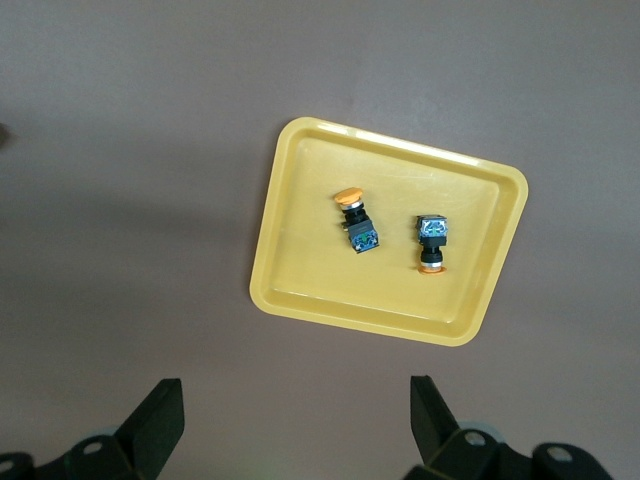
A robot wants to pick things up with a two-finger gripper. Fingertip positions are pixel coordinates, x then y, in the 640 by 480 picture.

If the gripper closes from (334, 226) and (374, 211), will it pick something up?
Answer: Yes

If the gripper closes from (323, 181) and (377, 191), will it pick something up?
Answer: No

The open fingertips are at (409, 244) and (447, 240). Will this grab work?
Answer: Yes

